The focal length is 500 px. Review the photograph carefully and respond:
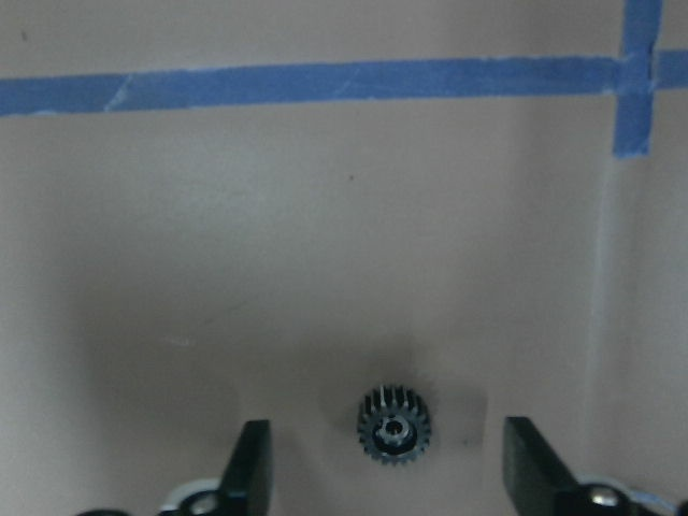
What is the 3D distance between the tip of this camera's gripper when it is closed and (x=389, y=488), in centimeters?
1.7

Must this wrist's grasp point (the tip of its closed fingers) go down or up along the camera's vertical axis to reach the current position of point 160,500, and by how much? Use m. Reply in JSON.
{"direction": "down", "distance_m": 0.023}

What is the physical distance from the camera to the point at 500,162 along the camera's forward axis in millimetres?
138

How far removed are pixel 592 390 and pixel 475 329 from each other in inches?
1.64

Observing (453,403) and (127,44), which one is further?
(453,403)

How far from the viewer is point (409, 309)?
0.486 ft

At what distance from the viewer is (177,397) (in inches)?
6.17

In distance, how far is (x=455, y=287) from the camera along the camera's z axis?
0.146m

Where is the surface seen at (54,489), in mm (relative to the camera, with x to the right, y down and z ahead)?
(-98, 77, 166)

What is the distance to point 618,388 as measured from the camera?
5.99 inches

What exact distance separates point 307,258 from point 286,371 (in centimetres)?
3.6

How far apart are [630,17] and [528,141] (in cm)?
4.0

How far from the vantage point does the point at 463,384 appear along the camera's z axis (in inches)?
6.03

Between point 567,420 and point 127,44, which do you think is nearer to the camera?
point 127,44

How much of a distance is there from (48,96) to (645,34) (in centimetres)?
16.1

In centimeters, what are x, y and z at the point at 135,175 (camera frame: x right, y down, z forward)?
(-6.0, -2.4, 14.2)

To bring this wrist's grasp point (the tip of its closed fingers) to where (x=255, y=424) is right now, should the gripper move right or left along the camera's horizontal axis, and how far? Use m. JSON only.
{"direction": "left", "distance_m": 0.040}

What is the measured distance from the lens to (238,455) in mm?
129

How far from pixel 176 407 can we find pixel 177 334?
0.081 ft

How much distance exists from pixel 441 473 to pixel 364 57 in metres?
0.128

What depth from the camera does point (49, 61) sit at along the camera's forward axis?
13.5 cm

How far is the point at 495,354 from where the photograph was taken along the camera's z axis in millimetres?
151

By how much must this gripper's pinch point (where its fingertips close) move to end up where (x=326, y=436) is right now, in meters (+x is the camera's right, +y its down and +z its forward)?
(-0.019, -0.001, -0.002)

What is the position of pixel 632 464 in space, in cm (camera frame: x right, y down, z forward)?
(9.1, 6.5, 15.8)

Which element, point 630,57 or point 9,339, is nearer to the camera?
point 630,57
